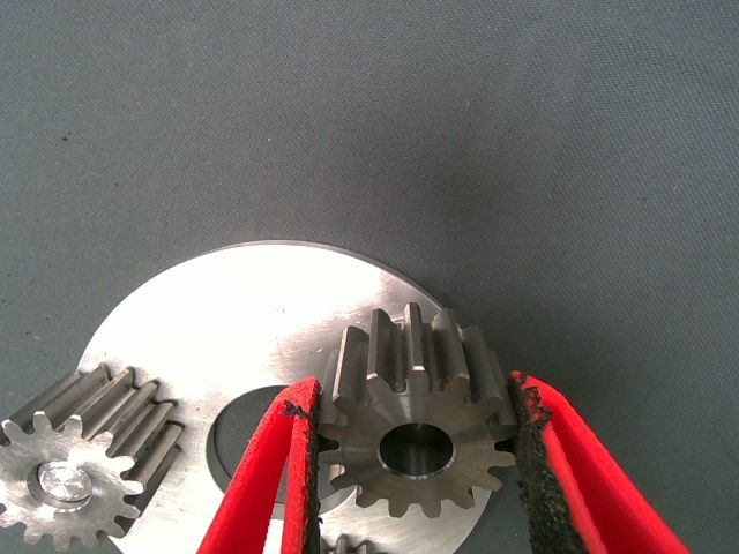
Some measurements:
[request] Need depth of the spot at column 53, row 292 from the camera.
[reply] 5.2 in
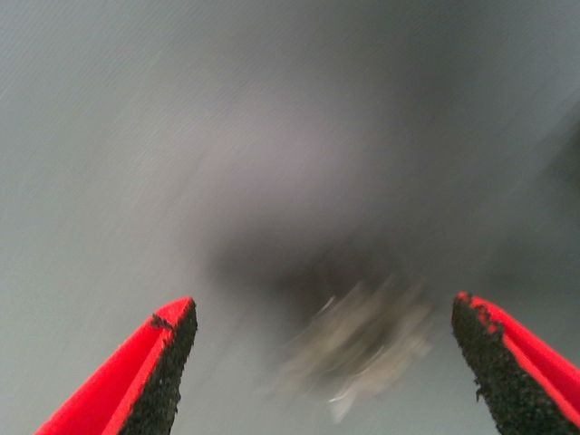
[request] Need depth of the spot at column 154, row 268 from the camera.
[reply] 4.4 in
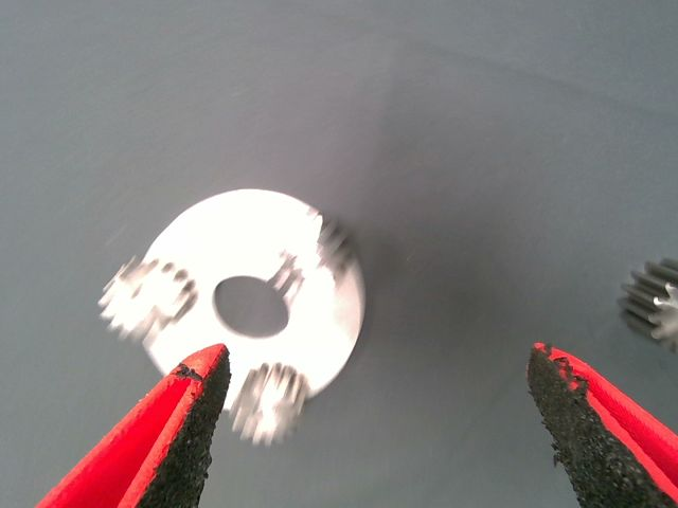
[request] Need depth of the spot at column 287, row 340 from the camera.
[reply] 9.8 in
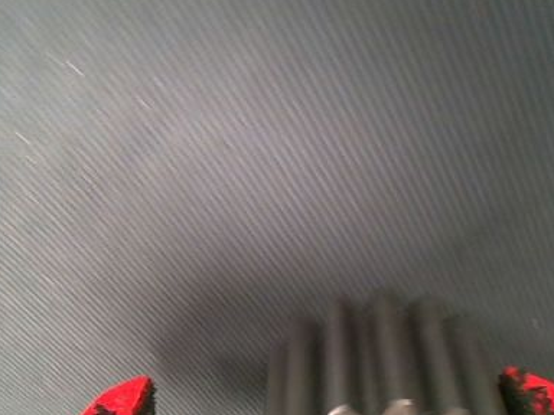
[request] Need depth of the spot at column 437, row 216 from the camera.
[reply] 3.4 in
